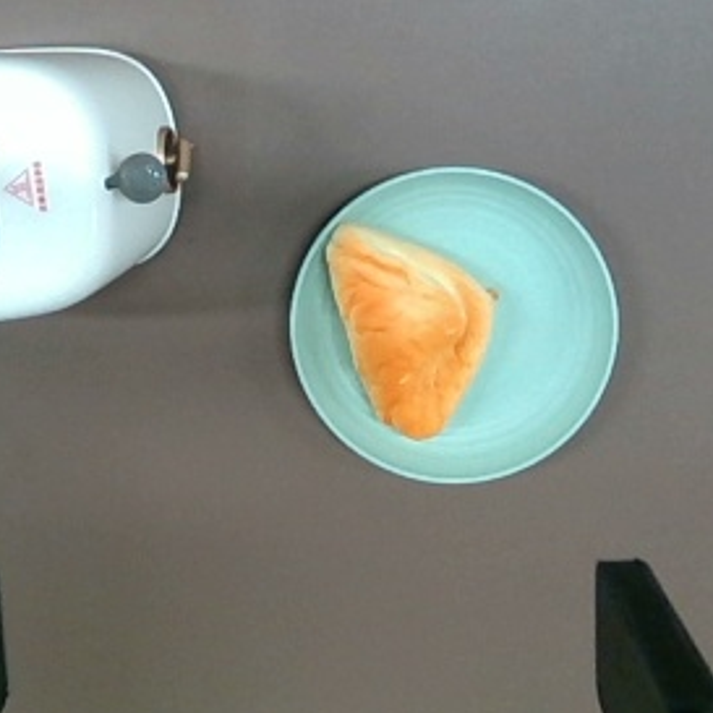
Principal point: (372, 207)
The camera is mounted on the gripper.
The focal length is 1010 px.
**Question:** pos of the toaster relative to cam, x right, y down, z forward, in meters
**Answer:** -0.148, 0.027, 0.481

